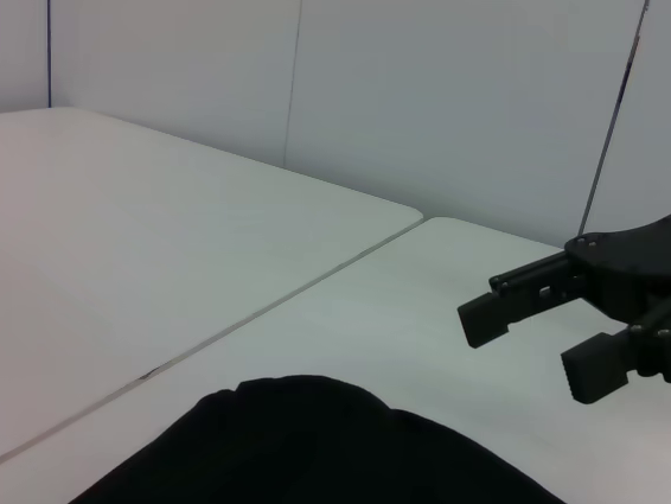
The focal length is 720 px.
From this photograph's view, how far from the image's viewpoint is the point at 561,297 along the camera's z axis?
36.1 centimetres

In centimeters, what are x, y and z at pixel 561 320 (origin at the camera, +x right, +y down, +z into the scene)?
(19.2, 5.9, 61.9)

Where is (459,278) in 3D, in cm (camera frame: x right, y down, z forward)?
(11.6, 2.5, 67.7)

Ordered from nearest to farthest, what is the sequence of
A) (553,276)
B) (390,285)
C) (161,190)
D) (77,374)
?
(553,276)
(77,374)
(390,285)
(161,190)

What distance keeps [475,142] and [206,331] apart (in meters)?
0.449

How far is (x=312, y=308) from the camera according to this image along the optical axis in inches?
22.55

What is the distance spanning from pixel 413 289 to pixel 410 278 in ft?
0.088

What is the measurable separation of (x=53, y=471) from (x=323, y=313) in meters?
0.251

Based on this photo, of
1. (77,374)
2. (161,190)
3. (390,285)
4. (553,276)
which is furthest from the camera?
(161,190)

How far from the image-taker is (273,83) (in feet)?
3.045

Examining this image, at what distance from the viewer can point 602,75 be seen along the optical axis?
76.1 cm

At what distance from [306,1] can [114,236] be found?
0.399 m

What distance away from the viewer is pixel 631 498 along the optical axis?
1.335 feet

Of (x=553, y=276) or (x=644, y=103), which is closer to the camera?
(x=553, y=276)

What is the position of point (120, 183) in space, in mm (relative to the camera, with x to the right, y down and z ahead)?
(-234, -75, 788)

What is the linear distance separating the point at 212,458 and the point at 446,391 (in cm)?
17.6

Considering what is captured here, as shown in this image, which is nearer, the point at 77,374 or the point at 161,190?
the point at 77,374

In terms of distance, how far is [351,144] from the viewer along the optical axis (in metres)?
0.905

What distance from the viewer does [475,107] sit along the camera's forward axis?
0.826 metres

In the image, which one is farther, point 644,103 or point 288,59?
point 288,59

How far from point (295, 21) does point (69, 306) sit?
20.01 inches

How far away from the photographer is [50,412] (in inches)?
16.03

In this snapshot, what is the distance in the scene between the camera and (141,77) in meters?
1.007
